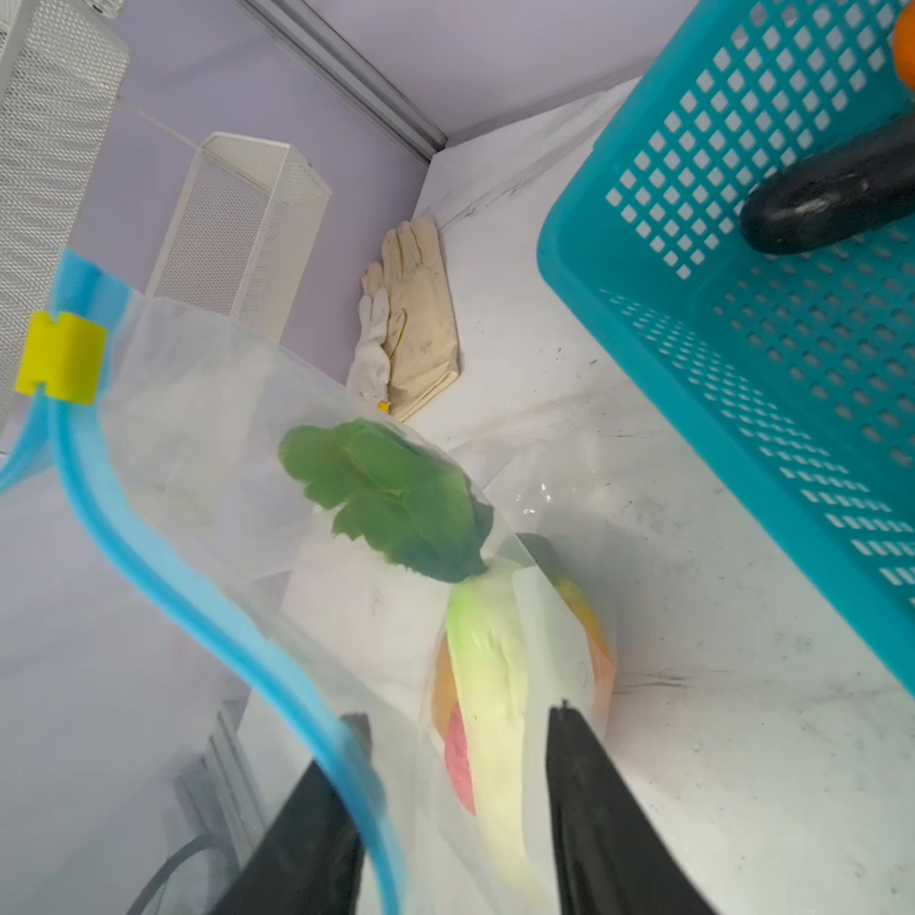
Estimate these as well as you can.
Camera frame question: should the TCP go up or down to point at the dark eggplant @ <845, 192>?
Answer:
Up
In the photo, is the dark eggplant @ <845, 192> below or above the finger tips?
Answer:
Above
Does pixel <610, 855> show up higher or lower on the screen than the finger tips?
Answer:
Lower
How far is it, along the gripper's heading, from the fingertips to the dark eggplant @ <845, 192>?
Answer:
About 8.1 inches
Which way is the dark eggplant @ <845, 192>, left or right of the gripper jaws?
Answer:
Right
